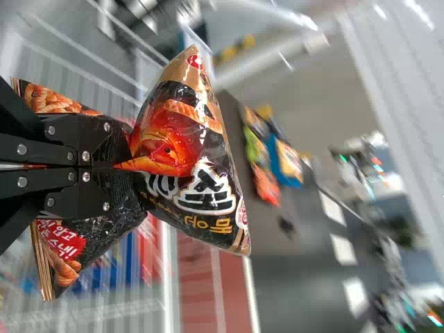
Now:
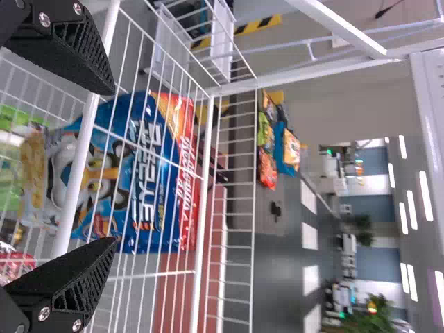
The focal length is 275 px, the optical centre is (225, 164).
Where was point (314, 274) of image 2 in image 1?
[359, 290]
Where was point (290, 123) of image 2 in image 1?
[283, 133]
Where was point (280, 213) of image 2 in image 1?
[294, 229]
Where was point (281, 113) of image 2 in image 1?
[271, 126]
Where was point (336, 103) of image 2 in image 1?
[326, 105]
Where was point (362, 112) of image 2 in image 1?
[355, 108]
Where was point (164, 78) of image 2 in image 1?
hidden
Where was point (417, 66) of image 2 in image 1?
[345, 26]
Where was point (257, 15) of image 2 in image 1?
[231, 41]
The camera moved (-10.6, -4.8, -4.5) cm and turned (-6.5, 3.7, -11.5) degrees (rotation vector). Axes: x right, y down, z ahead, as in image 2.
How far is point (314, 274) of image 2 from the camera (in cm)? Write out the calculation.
In image 1: (359, 290)
Lens distortion: small
With the camera's turn undone = (359, 290) rotated by (6.5, -3.7, 11.5) degrees = (310, 272)
Disparity in x = 310 - 314 = -4 px, too small to triangulate
Estimated depth ≈ 611.0 cm
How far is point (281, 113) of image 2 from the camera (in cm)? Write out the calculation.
In image 1: (271, 126)
Lens distortion: small
With the camera's turn undone = (271, 126) rotated by (6.5, -3.7, 11.5) degrees = (264, 103)
Disparity in x = 264 - 281 = -17 px
Pixels from centre = 264 - 225 = 39 px
Depth = (focal length · move right - pixels from centre · move ahead) / disparity = (275 · (-10.6) - 39 · (-4.5)) / (-17) = (-2915 - (-175.5)) / (-17) = -2739.5 / (-17) = 161.1 cm
